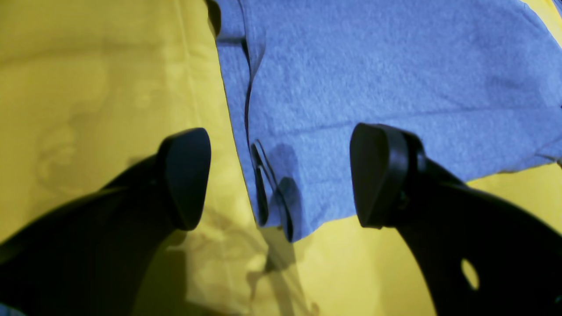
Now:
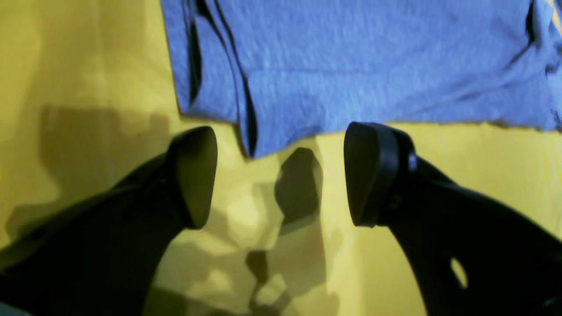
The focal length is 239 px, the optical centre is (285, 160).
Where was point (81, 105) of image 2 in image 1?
[212, 237]
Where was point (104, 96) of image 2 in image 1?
[223, 229]
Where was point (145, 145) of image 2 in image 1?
[247, 254]
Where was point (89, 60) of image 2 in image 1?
[213, 210]
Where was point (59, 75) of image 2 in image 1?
[200, 222]
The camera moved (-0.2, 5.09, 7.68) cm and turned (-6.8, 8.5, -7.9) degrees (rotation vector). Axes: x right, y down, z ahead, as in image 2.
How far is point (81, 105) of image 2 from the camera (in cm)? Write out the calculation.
Match in image 1: (212, 237)
Lens distortion: small
With the camera's turn undone = (212, 237) rotated by (6.8, -8.5, 7.9) degrees = (165, 197)
Parallax in y = 197 - 105 = 92 px
Pixels from centre = 197 - 160 = 37 px
Depth = (focal length * move down - pixels from centre * move ahead) / parallax = (239 * 5.09 - 37 * 7.68) / 92 = (1216.51 - 284.16) / 92 = 932.35 / 92 = 10.1 cm
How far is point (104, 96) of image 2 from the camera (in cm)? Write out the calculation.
Match in image 1: (223, 229)
Lens distortion: small
With the camera's turn undone = (223, 229) rotated by (6.8, -8.5, 7.9) degrees = (178, 190)
Parallax in y = 190 - 96 = 94 px
Pixels from centre = 190 - 160 = 30 px
Depth = (focal length * move down - pixels from centre * move ahead) / parallax = (239 * 5.09 - 30 * 7.68) / 94 = (1216.51 - 230.4) / 94 = 986.11 / 94 = 10.5 cm
